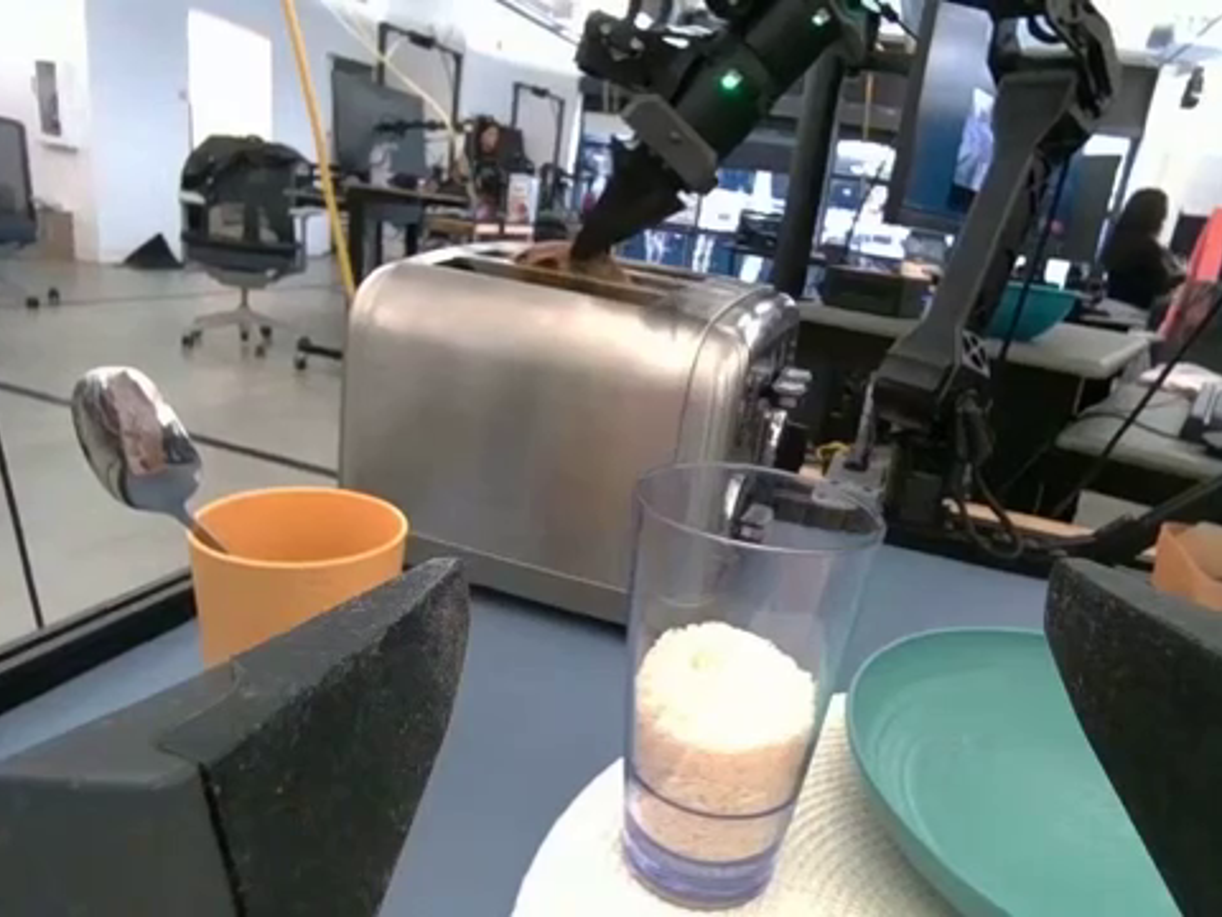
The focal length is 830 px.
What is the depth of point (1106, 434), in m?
0.965
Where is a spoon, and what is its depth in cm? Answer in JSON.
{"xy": [131, 447], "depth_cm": 28.4}
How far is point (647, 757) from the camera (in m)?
0.297
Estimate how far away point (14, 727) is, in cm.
33.0
